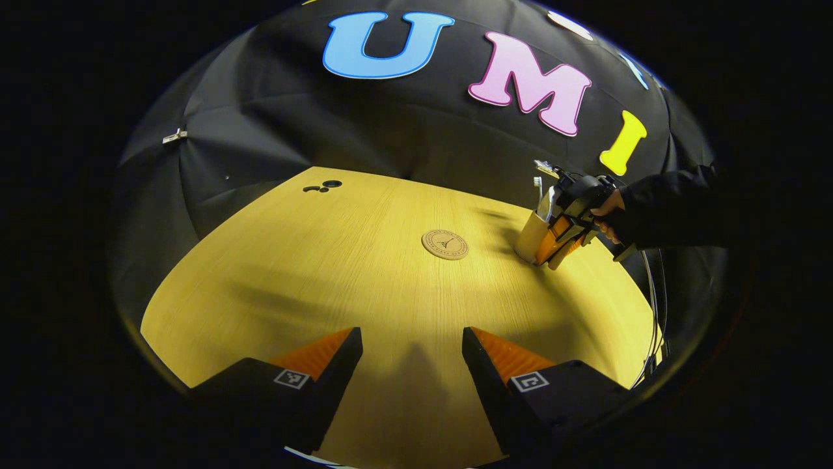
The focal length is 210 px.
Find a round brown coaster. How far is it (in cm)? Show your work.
Position in the image: (444, 243)
Endpoints: (422, 238), (468, 250)
Size in the image = sqrt((468 - 422)^2 + (250 - 238)^2) = 48 px
Real size: about 8.9 cm
Distance = focal length * real size / size in the image = 210 * 8.9 / 48 = 38.9 cm
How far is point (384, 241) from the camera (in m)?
0.351
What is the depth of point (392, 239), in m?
0.362
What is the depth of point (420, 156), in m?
0.546
